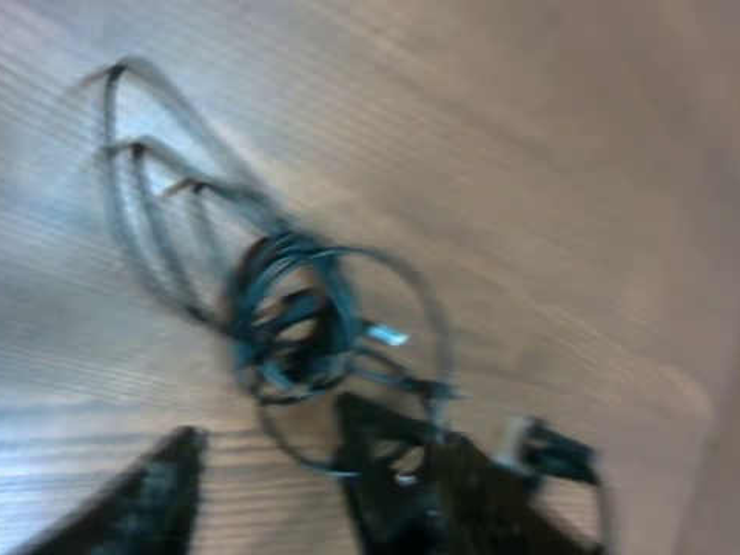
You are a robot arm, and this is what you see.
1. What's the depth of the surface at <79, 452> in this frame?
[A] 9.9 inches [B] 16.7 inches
A
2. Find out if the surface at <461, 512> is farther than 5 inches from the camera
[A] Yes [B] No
B
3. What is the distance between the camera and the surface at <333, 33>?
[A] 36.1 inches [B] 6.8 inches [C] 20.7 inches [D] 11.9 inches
D
